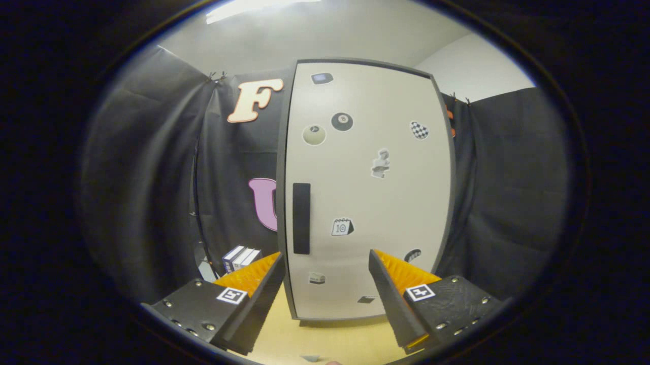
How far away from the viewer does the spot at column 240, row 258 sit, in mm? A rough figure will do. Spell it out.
five hundred twenty-two millimetres

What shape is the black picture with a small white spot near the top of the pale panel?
Round

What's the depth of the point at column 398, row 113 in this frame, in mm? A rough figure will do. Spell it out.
two hundred eighty-eight millimetres

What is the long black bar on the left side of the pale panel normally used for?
Pulling the door open

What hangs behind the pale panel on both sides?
Dark black curtains or fabric hang behind it on both sides.

